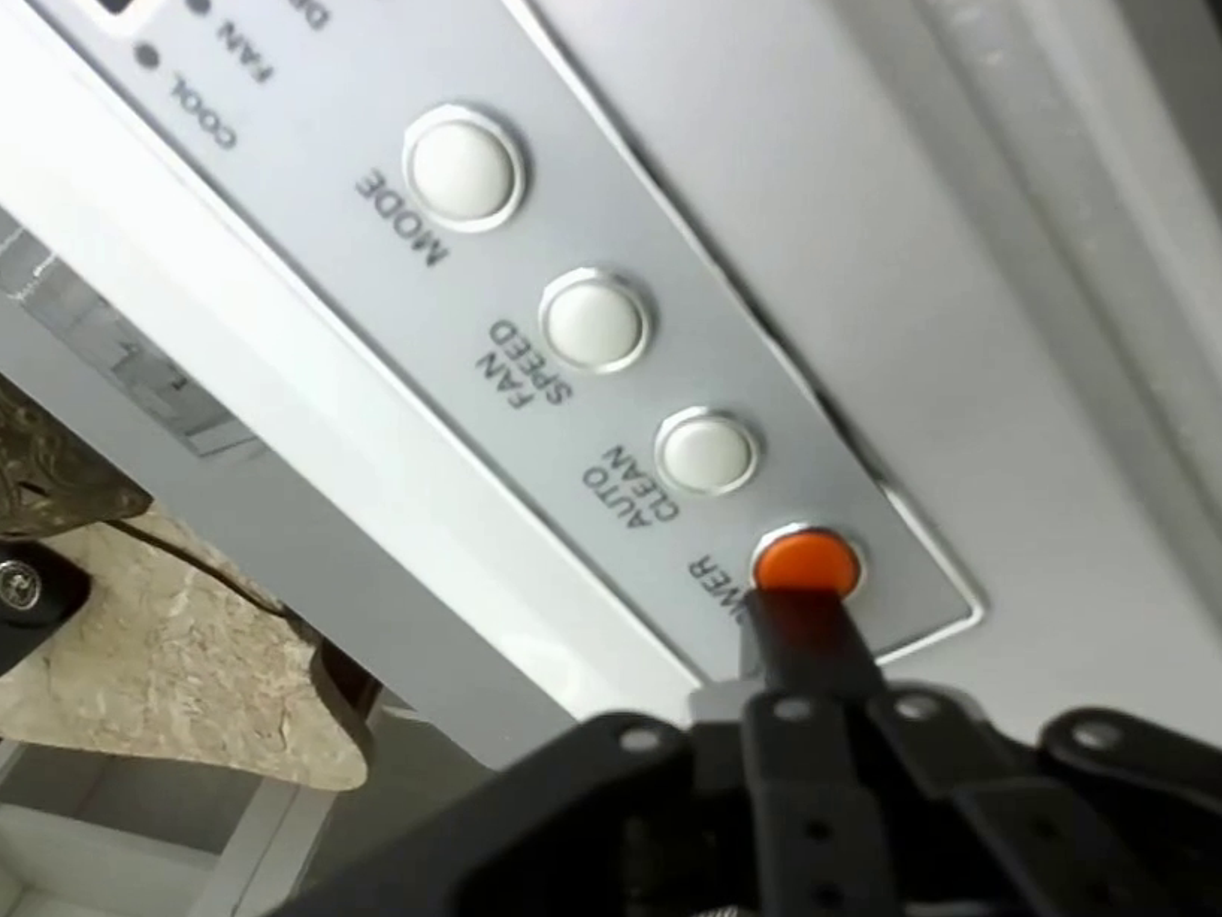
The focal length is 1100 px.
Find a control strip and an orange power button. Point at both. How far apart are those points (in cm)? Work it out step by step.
Control strip: pixel (529, 247), depth ≈ 14.2 cm
Orange power button: pixel (805, 559), depth ≈ 16.7 cm
Difference across the image ≈ 5.8 cm
Depth difference = 16.7 − 14.2 = 2.5 cm
Distance = √(difference across the image² + depth difference²) = √(5.8² + 2.5²) = 6.3 cm
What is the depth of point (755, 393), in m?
0.15
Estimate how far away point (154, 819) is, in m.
1.56
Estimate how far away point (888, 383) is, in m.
0.15
